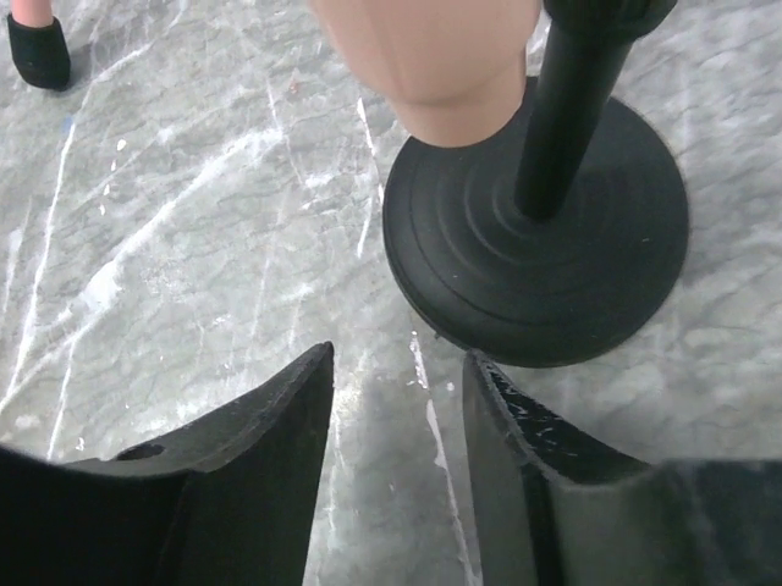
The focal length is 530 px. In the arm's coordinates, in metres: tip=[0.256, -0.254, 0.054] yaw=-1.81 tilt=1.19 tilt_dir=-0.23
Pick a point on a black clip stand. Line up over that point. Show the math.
Black clip stand: at (537, 219)
Going straight down, the gripper lands at: (403, 379)
Error right in the picture ≈ 0.046 m
Error up in the picture ≈ 0.051 m
Picture right, in the arm's axes = (cos(yaw), sin(yaw)) = (cos(-1.81), sin(-1.81)) = (-0.237, -0.972)
Picture up, in the arm's axes = (-sin(yaw), cos(yaw)) = (0.972, -0.237)
Move = error right · picture right + error up · picture up = 0.046 · (-0.237, -0.972) + 0.051 · (0.972, -0.237) = (0.039, -0.057) m
Target = tip + move = (0.256, -0.254) + (0.039, -0.057) = (0.295, -0.311) m
Length of the move = √(0.039² + (-0.057)²) = 0.069 m
Already lined up (within 0.02 m)? 0.069 ≥ 0.02, so no
